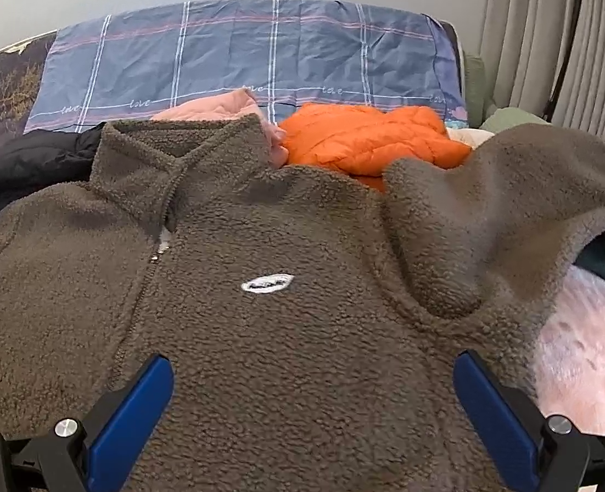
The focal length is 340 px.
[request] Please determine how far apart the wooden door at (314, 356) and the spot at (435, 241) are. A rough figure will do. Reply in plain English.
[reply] This image doesn't seem to have a wooden door in it.
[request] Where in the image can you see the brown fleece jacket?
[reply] (298, 231)
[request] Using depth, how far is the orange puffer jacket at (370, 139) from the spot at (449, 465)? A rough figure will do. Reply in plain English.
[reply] The 3D distance between the orange puffer jacket at (370, 139) and the spot at (449, 465) comes to 34 cm.
